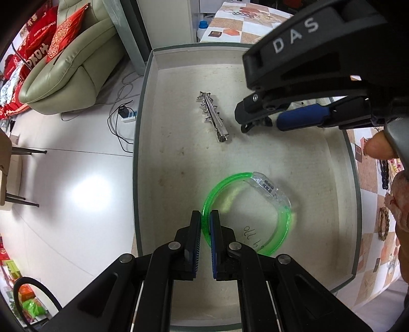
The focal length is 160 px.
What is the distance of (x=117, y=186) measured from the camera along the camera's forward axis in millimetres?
722

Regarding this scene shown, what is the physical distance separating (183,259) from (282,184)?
11.3 cm

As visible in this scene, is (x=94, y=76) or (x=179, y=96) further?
(x=94, y=76)

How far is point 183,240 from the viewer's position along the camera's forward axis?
0.09 meters

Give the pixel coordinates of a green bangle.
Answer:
(245,212)

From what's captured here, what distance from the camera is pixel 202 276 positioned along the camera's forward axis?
12.3 cm

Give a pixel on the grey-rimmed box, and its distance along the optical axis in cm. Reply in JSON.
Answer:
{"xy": [143, 107], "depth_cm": 12.7}

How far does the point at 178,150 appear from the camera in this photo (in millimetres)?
146

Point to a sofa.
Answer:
(66, 74)

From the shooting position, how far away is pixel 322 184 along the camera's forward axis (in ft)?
0.46

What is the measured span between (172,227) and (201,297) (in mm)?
77

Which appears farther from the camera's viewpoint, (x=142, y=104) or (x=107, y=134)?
(x=107, y=134)

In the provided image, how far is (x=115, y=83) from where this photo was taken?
85.3 centimetres

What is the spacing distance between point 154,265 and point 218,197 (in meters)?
0.08

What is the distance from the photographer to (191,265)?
2.78 inches

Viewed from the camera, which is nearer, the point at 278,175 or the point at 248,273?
the point at 248,273

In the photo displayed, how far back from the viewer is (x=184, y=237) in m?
0.09

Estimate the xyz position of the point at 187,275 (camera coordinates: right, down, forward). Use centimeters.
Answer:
(-1.0, 5.1, 6.8)

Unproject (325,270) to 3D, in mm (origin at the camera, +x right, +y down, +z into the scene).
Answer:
(139, 113, 120)
